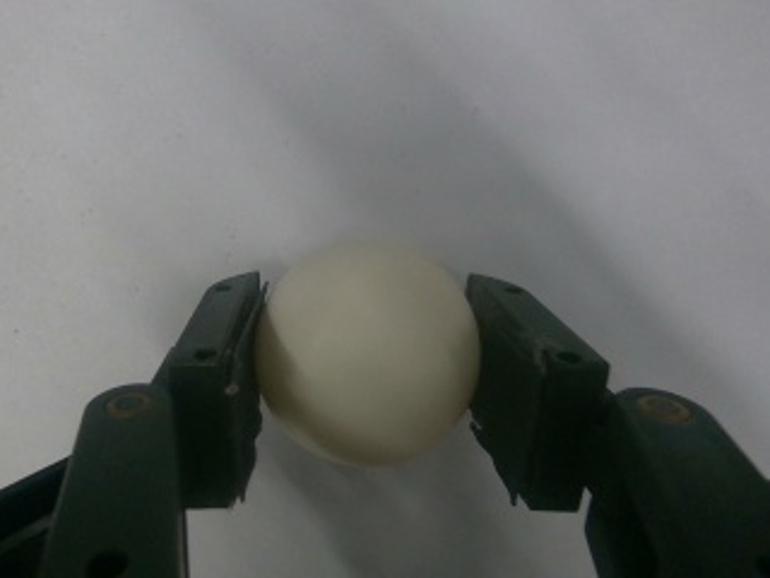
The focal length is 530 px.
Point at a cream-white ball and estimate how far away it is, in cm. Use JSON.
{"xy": [366, 355], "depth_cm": 7.9}
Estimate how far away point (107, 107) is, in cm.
11.7
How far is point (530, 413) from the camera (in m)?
0.072
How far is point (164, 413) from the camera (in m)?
0.066
